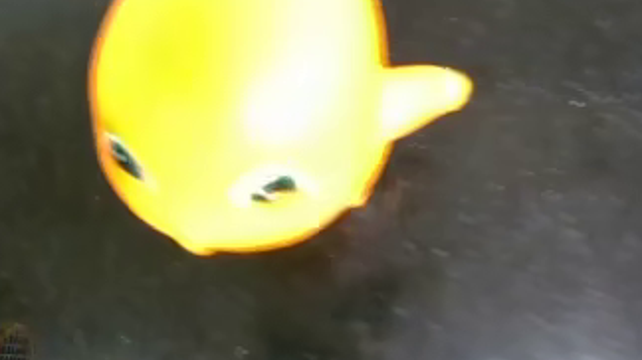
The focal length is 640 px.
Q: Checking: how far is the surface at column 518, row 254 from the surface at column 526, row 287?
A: 1.2cm
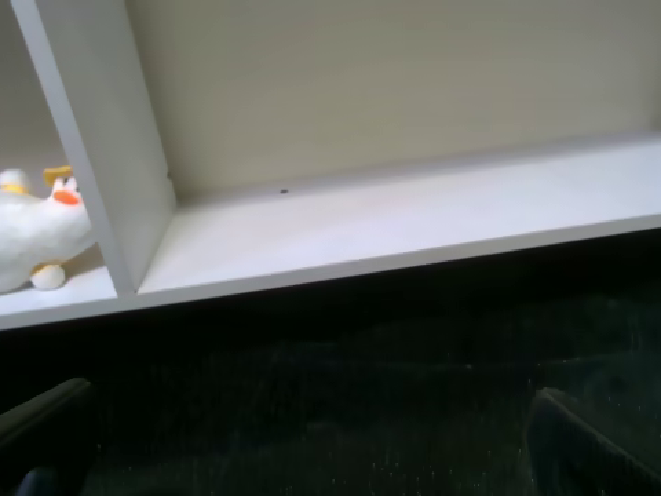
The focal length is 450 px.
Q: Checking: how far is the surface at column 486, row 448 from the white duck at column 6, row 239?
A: 34.5cm
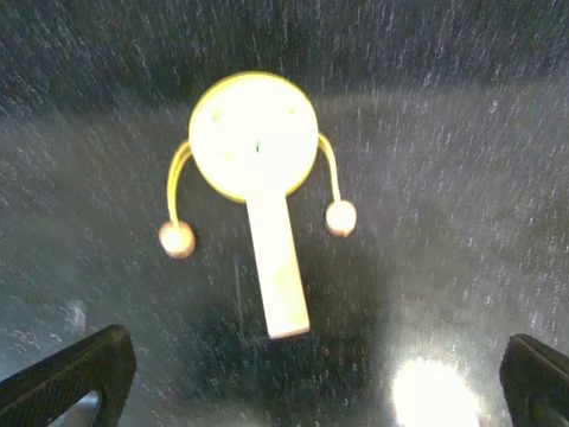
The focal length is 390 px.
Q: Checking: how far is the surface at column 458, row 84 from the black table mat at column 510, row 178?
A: 4.9cm
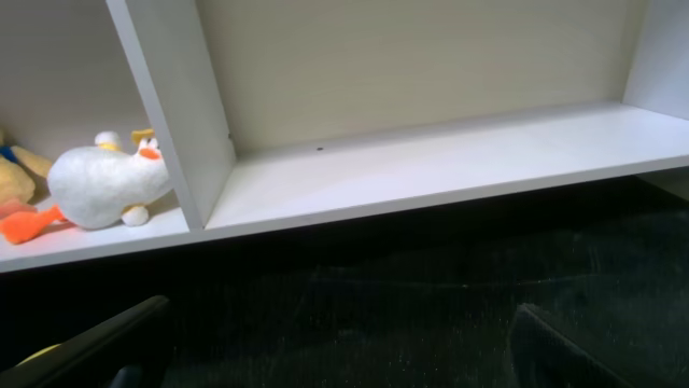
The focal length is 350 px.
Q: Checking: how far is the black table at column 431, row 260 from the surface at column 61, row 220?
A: 37.4cm
